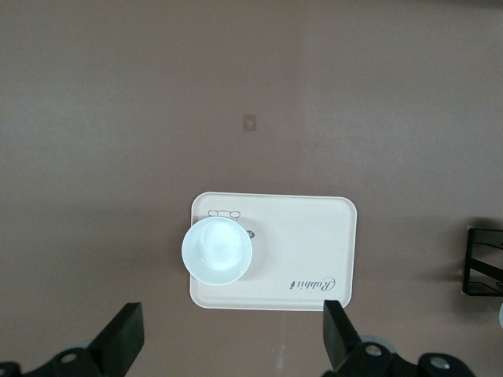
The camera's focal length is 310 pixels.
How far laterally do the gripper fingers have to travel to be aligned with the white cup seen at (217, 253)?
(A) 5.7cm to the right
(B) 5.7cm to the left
(B)
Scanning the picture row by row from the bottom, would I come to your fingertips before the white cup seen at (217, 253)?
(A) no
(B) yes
(B)
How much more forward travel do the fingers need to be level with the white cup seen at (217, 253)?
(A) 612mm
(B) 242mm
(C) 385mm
(C)
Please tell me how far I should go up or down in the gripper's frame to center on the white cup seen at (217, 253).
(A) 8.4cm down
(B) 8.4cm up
(A)
